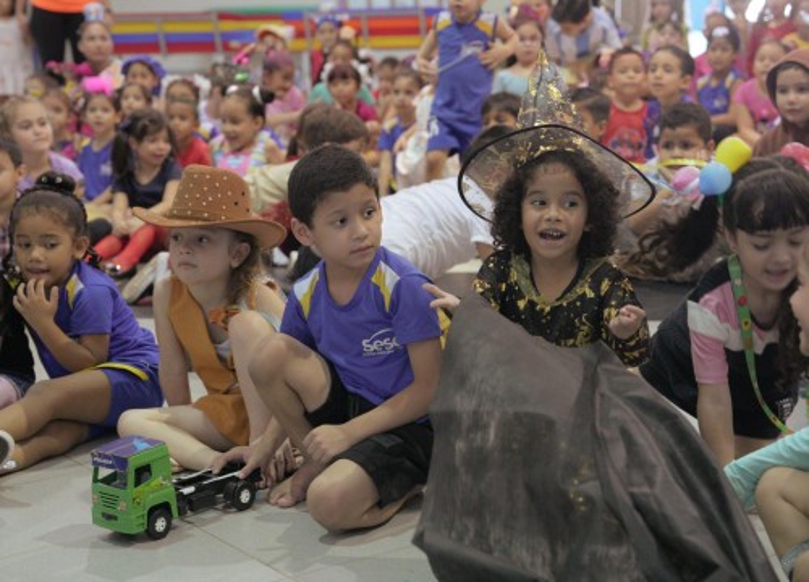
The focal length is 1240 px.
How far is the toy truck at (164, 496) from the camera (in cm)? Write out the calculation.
Opposite edges: (91, 477), (251, 506)
True size ≈ 36.8 cm
Apparent size = √((251 - 91)² + (506 - 477)²) = 163 px
Distance = focal length · true size / apparent size = 1240 · 36.8 / 163 = 280.0 cm
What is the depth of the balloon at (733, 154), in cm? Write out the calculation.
Opposite edges: (719, 143), (747, 162)
True size ≈ 8.6 cm
Apparent size = √((747 - 719)² + (162 - 143)²) = 34 px
Distance = focal length · true size / apparent size = 1240 · 8.6 / 34 = 313.6 cm
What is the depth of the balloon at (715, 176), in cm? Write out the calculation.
Opposite edges: (713, 161), (713, 196)
True size ≈ 8.7 cm
Apparent size = 196 - 161 = 35 px
Distance = focal length · true size / apparent size = 1240 · 8.7 / 35 = 308.2 cm
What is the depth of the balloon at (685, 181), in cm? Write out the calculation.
Opposite edges: (671, 179), (698, 179)
True size ≈ 8.9 cm
Apparent size = 698 - 671 = 27 px
Distance = focal length · true size / apparent size = 1240 · 8.9 / 27 = 408.7 cm
